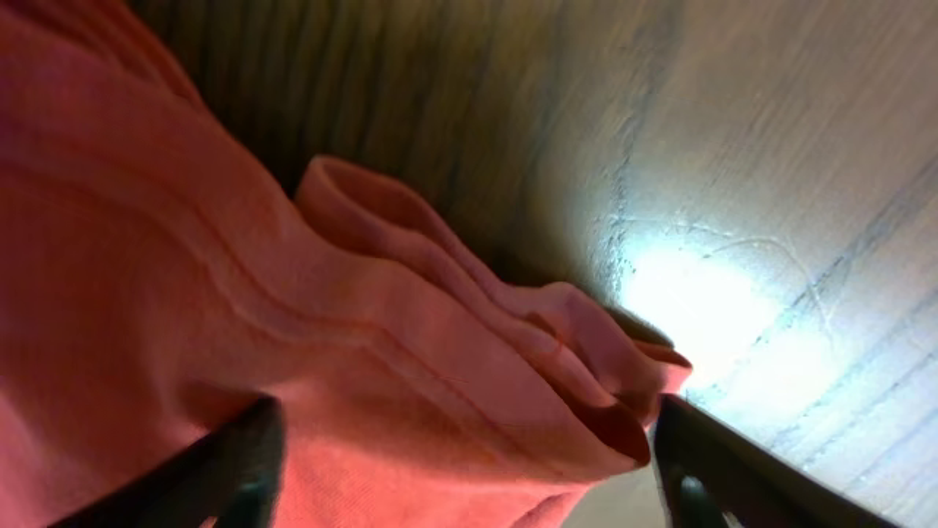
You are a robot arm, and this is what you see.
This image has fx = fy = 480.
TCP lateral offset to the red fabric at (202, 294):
4.4 cm left
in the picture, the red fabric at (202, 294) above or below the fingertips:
above
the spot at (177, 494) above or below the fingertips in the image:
below
